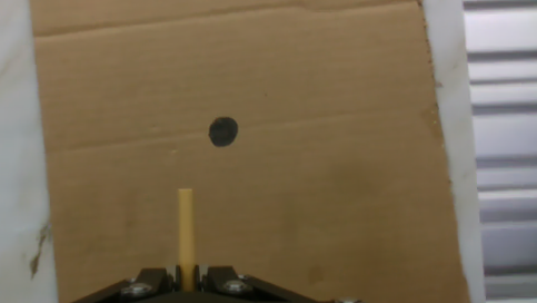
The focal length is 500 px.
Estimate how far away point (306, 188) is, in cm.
36.3
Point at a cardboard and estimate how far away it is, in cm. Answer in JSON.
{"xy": [260, 32], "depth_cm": 37.2}
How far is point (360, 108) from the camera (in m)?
0.366
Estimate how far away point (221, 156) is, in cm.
36.7
